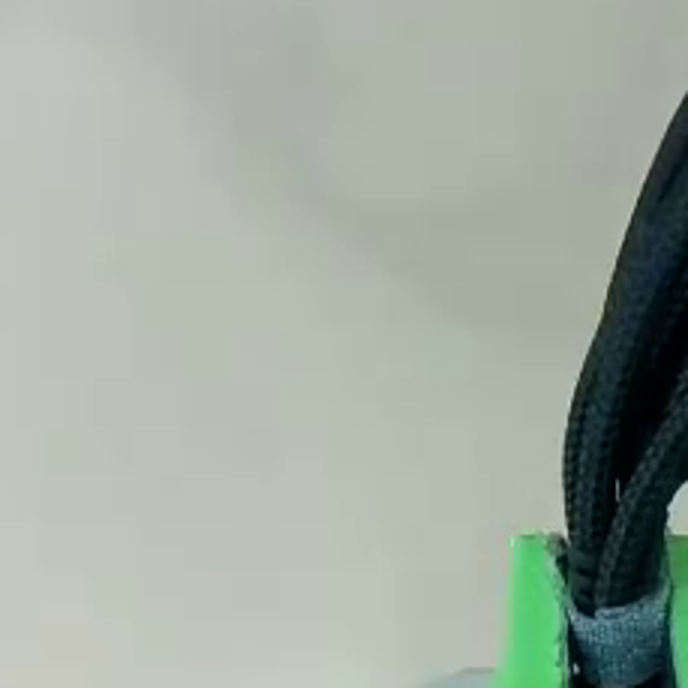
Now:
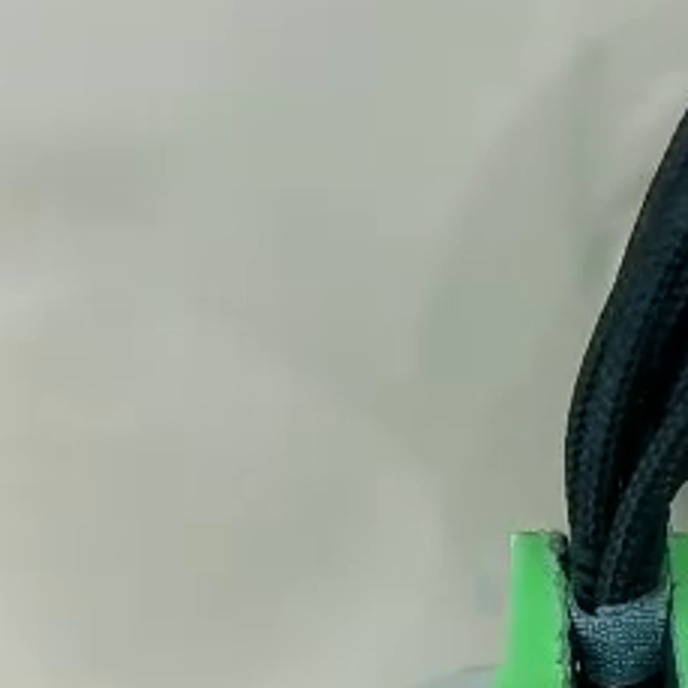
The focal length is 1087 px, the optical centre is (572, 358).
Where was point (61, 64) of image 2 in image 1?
out of view
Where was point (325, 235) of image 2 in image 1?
out of view
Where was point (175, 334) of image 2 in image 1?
out of view
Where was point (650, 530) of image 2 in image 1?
on the gripper
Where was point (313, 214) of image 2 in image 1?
out of view
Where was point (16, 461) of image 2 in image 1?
out of view
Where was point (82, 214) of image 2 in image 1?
out of view
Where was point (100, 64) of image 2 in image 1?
out of view
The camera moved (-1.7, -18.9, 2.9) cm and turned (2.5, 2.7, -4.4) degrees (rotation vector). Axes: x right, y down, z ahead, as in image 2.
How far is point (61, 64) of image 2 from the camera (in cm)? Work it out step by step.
Same point in image 1: out of view, so can't triangulate
Depth: about 16.5 cm
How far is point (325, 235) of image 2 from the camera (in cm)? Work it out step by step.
Same point in image 1: out of view, so can't triangulate
Depth: about 16.9 cm
